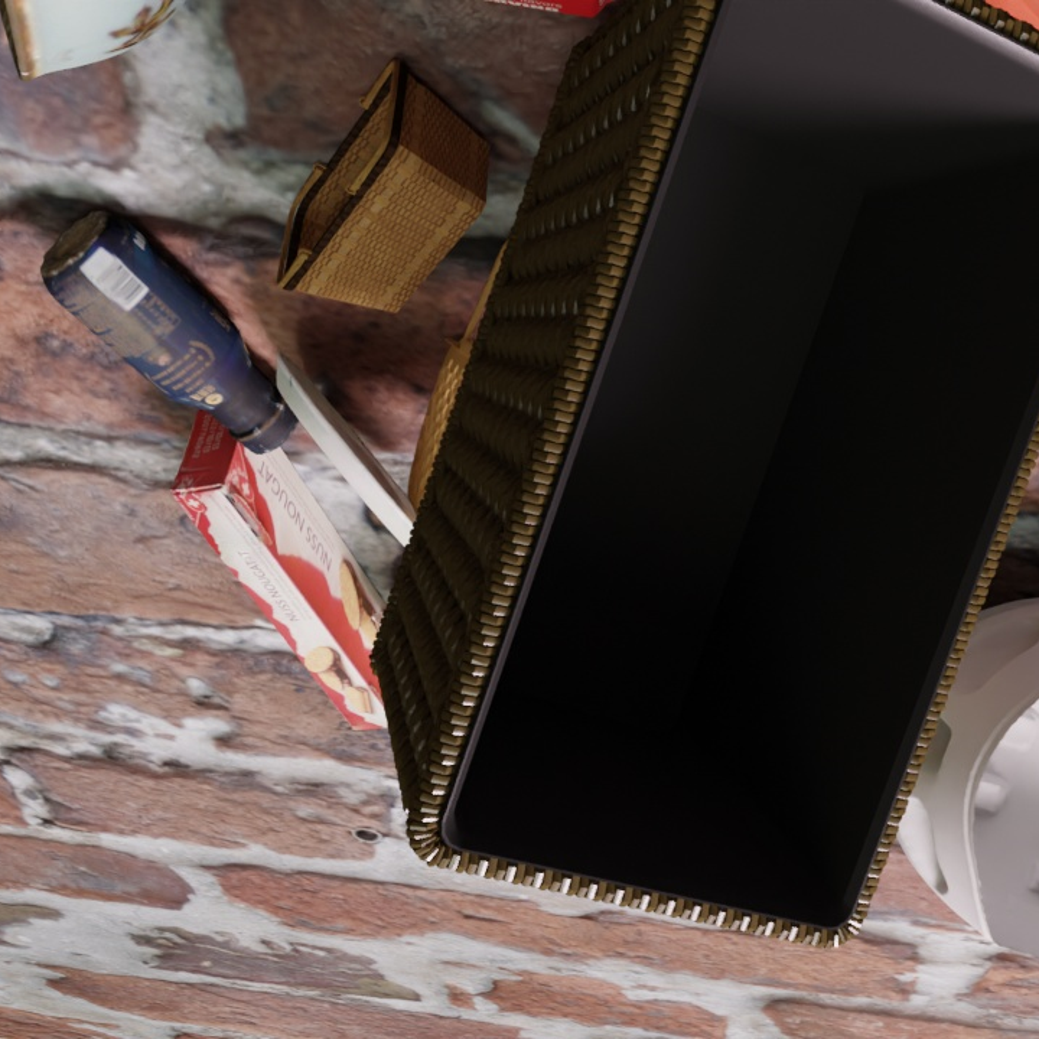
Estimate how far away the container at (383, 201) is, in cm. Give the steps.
Endpoints: (429, 87), (286, 290)
Real span ~ 12.0 cm
Span in the image = sqrt((429 - 286)**2 + (290 - 87)**2) = 248 px
Focal length ~ 1320 px
Distance from the camera = focal length * real span / span in the image = 1320 * 12.0 / 248 = 63.9 cm
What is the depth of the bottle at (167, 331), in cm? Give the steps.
Endpoints: (63, 233), (288, 437)
Real span ~ 16.8 cm
Span in the image = sqrt((288 - 63)**2 + (437 - 233)**2) = 304 px
Distance from the camera = focal length * real span / span in the image = 1320 * 16.8 / 304 = 72.9 cm
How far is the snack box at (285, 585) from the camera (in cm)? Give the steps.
Endpoints: (184, 452), (386, 726)
Real span ~ 22.7 cm
Span in the image = sqrt((386 - 184)**2 + (726 - 452)**2) = 340 px
Distance from the camera = focal length * real span / span in the image = 1320 * 22.7 / 340 = 88.1 cm
